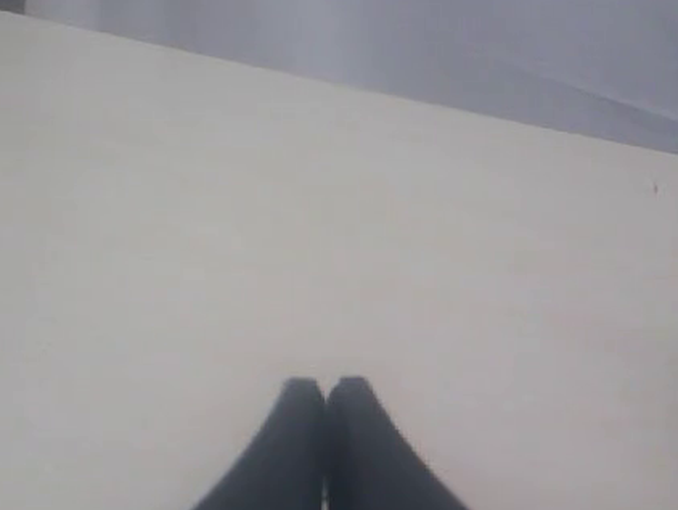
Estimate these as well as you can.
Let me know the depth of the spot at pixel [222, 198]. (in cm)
It's roughly 49.8 centimetres from the lens.
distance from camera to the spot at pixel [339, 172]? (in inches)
21.6 inches, roughly.
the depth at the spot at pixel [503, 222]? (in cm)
Around 53.1 centimetres.
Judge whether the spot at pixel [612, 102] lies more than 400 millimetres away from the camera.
Yes.
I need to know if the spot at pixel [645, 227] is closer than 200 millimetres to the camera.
No.
